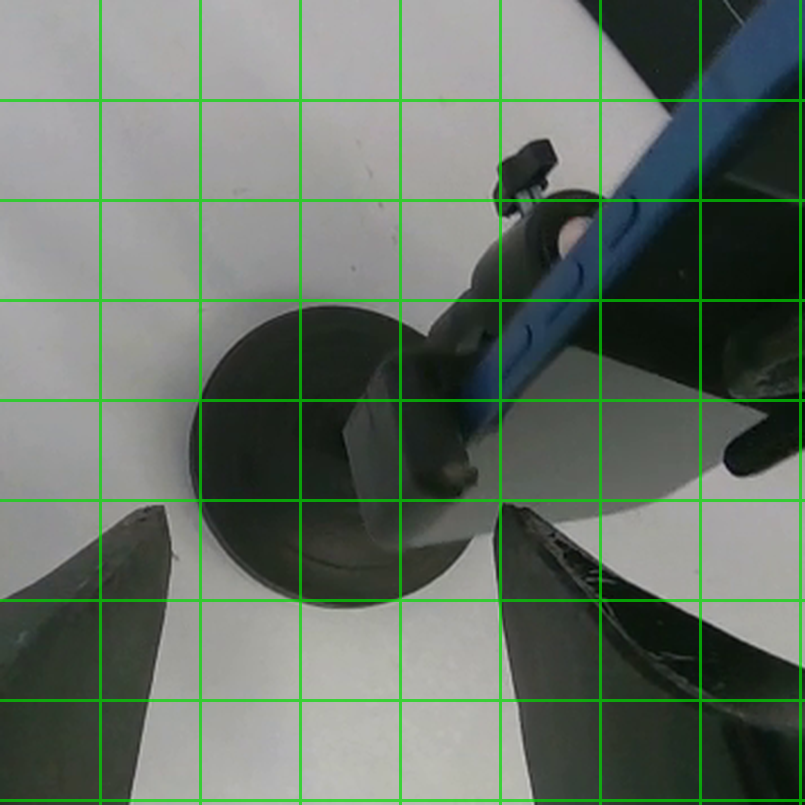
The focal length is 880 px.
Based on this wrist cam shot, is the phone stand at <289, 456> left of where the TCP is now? Yes
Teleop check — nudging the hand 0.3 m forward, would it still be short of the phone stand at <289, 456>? No
